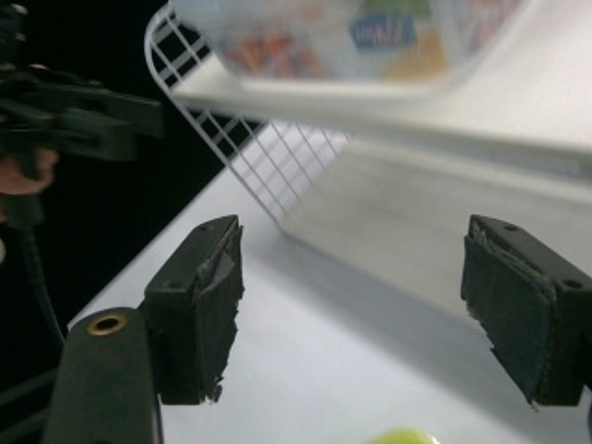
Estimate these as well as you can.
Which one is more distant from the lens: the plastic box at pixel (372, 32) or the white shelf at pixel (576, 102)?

The plastic box, I'd say.

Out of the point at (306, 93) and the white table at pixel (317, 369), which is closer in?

The point at (306, 93) is the nearer one.

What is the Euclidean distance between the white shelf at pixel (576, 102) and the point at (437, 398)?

Close to 0.227 metres.

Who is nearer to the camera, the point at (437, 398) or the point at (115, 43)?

That would be the point at (437, 398).

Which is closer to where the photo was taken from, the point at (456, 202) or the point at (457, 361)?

The point at (457, 361), by the look of it.

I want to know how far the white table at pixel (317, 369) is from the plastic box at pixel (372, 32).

About 0.277 metres apart.

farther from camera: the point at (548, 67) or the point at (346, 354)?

The point at (346, 354), it's more distant.

